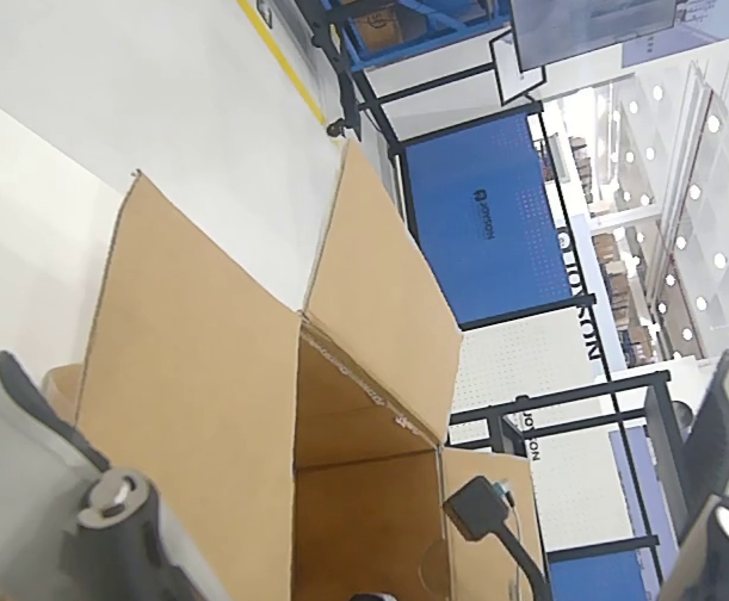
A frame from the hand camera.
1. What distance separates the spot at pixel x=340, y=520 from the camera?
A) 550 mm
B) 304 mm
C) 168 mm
A)
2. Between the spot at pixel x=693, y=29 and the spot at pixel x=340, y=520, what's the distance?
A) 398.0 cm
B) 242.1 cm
A)
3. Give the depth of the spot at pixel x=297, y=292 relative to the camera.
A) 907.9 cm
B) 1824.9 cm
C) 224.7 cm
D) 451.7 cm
C)
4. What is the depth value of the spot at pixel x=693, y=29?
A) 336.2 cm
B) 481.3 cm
A)
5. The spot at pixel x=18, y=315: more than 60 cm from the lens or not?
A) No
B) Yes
A)
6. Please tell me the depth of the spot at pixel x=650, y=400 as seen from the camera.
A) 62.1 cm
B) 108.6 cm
B)
